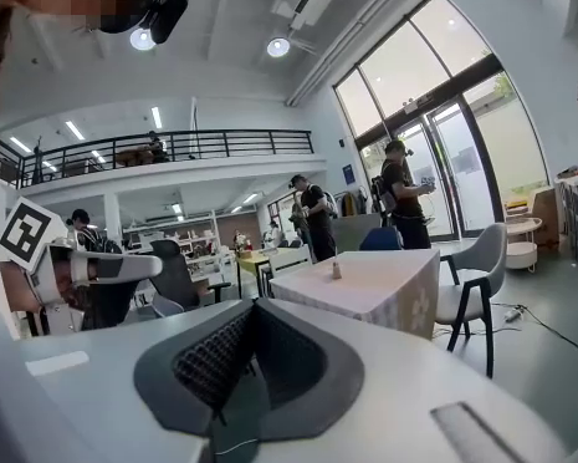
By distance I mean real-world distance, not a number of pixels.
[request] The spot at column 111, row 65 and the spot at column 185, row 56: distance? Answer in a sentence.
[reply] The vector from the spot at column 111, row 65 to the spot at column 185, row 56 has a length of 211.9 centimetres.
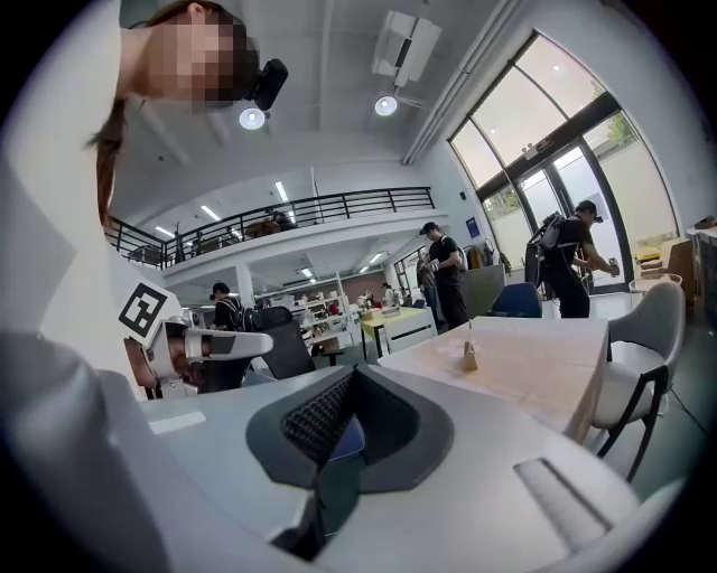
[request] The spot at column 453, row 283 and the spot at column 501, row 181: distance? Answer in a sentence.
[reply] The vector from the spot at column 453, row 283 to the spot at column 501, row 181 has a length of 277.1 centimetres.
